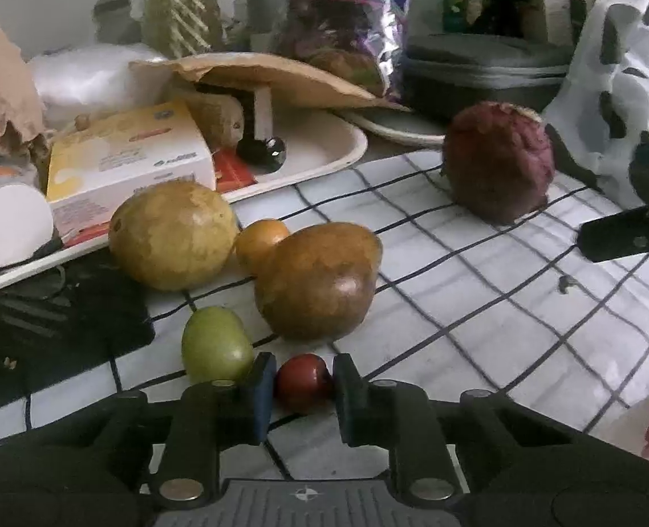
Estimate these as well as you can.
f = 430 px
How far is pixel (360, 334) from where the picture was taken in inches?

7.4

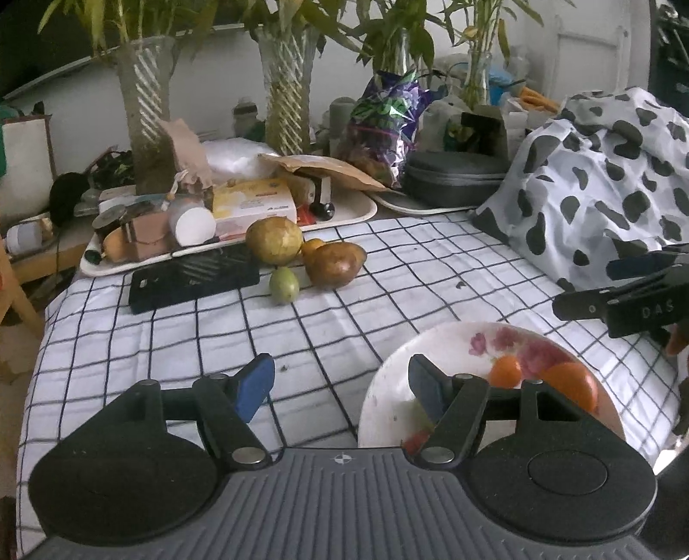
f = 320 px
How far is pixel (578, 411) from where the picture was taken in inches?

2.6

